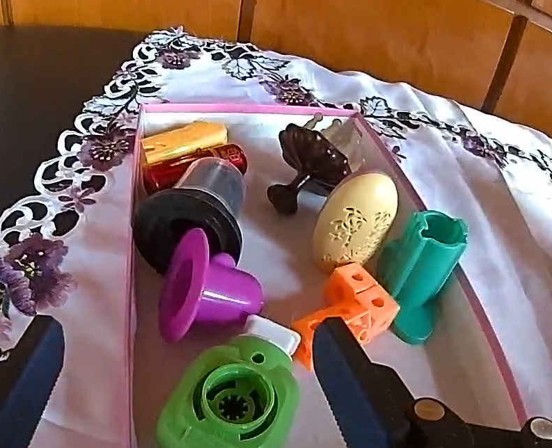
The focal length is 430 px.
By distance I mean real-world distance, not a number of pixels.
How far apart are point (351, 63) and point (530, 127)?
31.2cm

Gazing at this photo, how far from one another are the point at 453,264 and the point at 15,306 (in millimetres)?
237

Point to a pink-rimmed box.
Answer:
(138, 295)

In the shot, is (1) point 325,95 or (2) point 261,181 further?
(1) point 325,95

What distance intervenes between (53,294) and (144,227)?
0.063 metres

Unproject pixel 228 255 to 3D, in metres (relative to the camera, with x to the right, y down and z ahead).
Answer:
(-0.023, 0.016, 0.209)

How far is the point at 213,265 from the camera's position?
188 mm

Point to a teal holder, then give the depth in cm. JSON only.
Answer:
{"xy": [424, 271], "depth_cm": 22.2}

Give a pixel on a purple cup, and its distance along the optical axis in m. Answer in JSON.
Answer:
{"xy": [206, 293], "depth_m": 0.181}

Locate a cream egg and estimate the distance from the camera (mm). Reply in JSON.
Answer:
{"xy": [354, 227], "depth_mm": 218}

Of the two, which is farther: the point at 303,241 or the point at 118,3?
the point at 118,3

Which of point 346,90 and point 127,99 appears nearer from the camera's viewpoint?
point 127,99

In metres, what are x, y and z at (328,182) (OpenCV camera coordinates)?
(0.034, -0.026, 0.274)

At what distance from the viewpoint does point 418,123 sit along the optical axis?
1.420 ft

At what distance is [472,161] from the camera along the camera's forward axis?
40.8 centimetres

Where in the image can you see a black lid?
[185, 224]

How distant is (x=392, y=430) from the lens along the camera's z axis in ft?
0.241

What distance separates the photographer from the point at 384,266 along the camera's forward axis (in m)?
0.240

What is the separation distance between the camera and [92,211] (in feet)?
0.840

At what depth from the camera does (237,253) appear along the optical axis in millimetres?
212

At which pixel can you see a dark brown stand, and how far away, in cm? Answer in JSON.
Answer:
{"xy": [307, 161], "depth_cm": 27.2}

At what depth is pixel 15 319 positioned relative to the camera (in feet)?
0.621
